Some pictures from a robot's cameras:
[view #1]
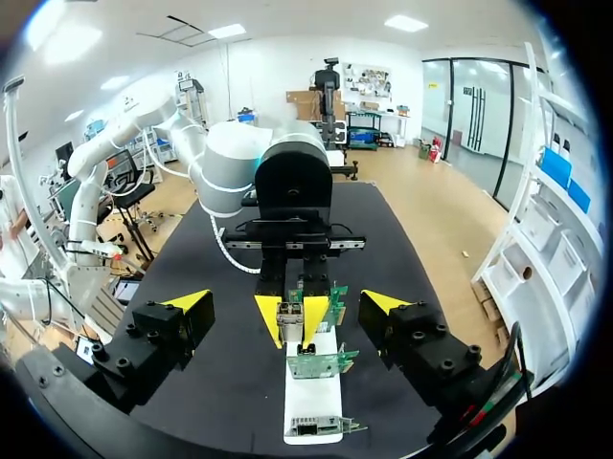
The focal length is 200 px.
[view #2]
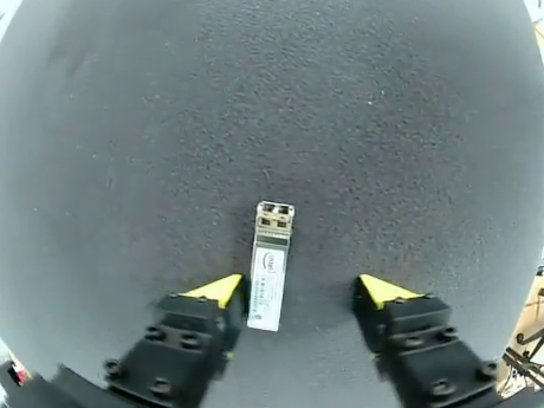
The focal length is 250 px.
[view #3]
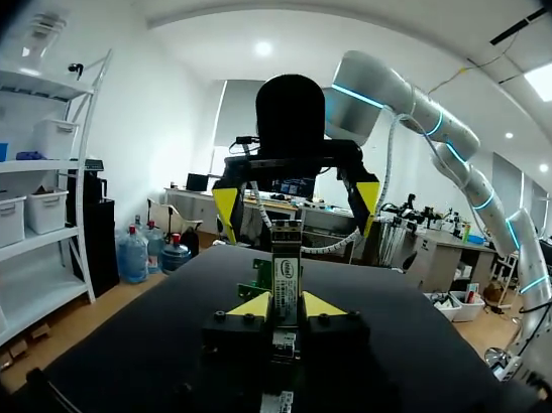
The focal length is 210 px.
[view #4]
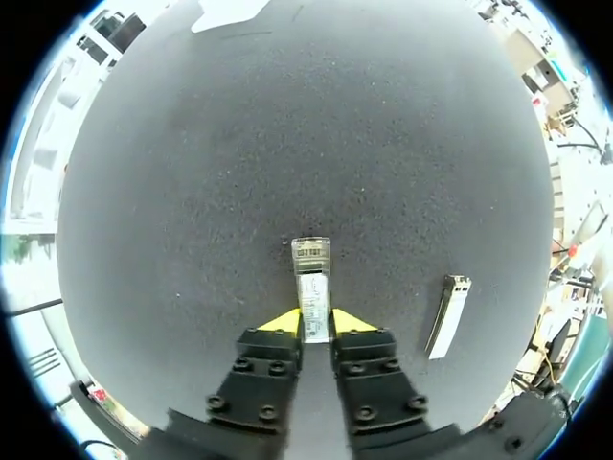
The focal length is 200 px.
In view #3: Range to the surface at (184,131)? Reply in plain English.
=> It's roughly 2761 mm from the lens.
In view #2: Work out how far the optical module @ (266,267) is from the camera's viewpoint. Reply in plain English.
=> Around 95 mm.
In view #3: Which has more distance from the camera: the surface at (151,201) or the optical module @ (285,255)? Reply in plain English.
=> I think the surface at (151,201).
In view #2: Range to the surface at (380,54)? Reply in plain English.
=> I'd say 92 mm.
